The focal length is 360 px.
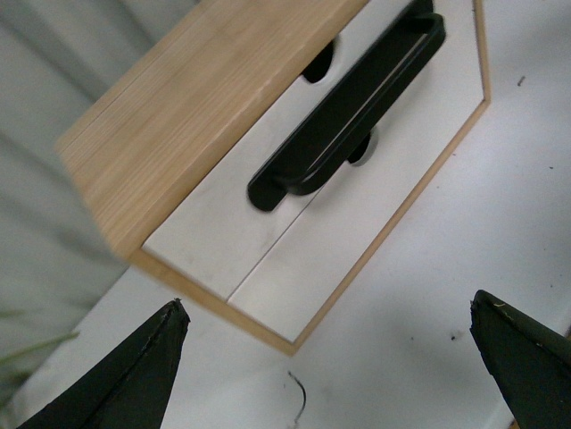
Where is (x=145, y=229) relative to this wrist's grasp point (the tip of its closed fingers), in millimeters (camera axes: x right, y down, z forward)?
(-87, -16, 97)

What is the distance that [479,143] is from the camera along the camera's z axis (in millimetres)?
382

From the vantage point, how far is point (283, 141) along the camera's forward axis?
236 mm

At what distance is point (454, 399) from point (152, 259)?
237 mm

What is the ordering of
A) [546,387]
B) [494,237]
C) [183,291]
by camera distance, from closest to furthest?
[546,387], [183,291], [494,237]

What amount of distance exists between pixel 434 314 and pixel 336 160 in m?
0.170

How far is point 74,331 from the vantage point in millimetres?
536

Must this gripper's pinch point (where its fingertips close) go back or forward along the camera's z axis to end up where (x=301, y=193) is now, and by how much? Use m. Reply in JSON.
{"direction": "forward", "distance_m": 0.125}

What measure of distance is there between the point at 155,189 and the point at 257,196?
64 mm

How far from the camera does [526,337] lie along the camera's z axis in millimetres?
80

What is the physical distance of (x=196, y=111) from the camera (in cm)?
24.3

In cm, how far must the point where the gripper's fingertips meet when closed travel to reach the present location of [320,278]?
22.2

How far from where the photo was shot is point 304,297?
1.033 ft

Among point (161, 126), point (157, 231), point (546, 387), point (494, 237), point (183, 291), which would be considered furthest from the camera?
point (494, 237)

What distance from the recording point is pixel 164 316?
8.9cm

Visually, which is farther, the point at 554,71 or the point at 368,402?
the point at 554,71

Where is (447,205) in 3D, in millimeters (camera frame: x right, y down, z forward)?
(163, -15, 357)

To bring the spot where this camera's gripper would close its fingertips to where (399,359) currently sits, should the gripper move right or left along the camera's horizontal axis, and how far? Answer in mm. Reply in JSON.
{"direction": "right", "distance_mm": 86}

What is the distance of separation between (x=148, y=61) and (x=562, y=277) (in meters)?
0.458

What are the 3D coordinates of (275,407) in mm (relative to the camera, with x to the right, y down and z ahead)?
(-9, 171, 324)

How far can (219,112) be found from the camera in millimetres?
224

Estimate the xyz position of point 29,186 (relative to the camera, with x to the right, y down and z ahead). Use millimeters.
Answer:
(-312, -41, 431)

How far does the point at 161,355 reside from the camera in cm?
8.5

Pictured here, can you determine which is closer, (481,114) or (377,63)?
(377,63)

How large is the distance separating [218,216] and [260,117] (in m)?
0.067

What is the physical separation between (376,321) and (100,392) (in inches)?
11.37
